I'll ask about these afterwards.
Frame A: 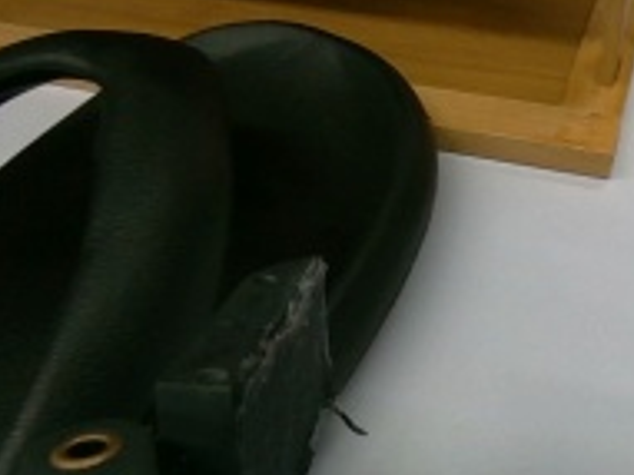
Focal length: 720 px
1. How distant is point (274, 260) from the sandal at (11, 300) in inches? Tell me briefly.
Just about 2.2 inches.
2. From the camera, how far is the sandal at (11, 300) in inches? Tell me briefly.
6.6 inches, roughly.
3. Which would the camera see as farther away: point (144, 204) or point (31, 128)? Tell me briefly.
Looks like point (31, 128).
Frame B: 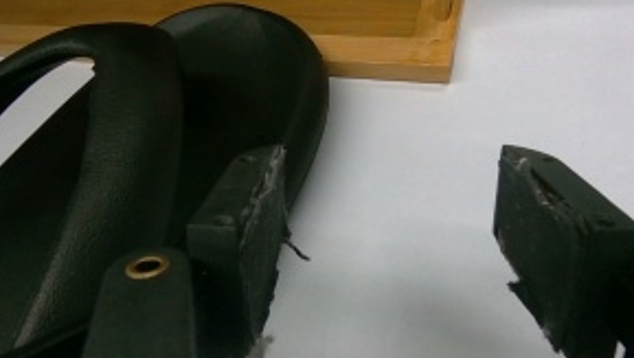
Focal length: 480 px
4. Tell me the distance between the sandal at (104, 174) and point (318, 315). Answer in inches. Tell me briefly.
2.9 inches
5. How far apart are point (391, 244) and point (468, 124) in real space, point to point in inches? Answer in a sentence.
The distance is about 2.5 inches.
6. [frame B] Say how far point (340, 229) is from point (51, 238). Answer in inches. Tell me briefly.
About 3.6 inches.
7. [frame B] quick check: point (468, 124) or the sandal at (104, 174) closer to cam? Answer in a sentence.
The sandal at (104, 174) sits closer.
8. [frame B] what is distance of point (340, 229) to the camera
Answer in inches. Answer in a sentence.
The camera is 6.7 inches from point (340, 229).
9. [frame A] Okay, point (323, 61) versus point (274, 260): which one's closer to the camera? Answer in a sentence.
I'd say point (274, 260).
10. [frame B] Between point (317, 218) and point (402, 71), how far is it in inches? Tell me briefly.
Roughly 3.1 inches in a straight line.
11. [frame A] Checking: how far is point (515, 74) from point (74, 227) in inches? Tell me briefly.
Looks like 5.7 inches.
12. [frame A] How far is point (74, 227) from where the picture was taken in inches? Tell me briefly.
Somewhere near 7.2 inches.
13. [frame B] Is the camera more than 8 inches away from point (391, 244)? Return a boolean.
false
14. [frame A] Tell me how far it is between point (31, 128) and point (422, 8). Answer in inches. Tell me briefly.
About 5.7 inches apart.
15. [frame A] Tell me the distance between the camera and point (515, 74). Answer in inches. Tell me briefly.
Estimated at 9.4 inches.
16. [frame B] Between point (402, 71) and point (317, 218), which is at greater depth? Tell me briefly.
point (402, 71)
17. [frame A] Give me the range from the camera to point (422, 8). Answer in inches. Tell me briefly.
Looks like 11.0 inches.
